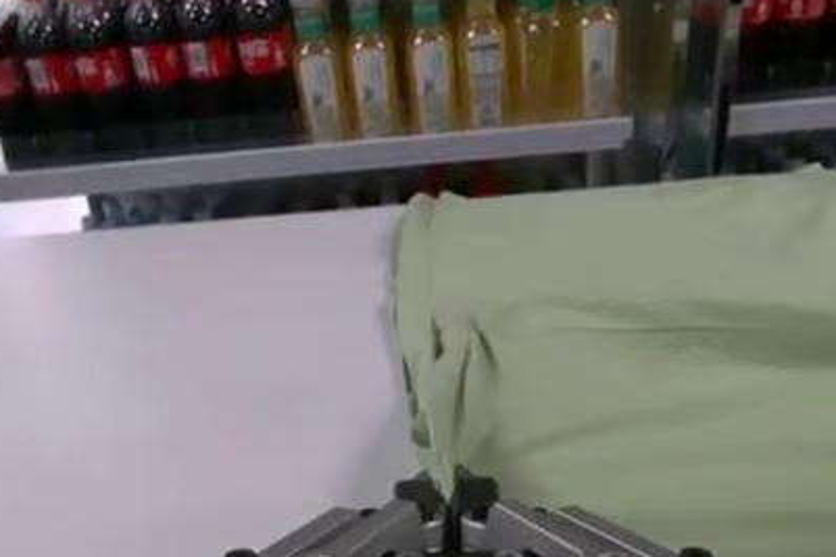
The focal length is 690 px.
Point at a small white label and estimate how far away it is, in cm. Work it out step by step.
Pixel: (599, 34)
Edges: (598, 23), (601, 115)
Apparent size = √((601 - 598)² + (115 - 23)²) = 92 px
True size ≈ 11.1 cm
Depth = focal length × true size / apparent size = 690 × 11.1 / 92 = 83.2 cm
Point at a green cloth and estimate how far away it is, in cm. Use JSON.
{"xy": [747, 361], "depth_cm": 28.1}
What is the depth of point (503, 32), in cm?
88.4
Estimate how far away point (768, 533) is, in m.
0.234
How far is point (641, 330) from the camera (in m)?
0.307
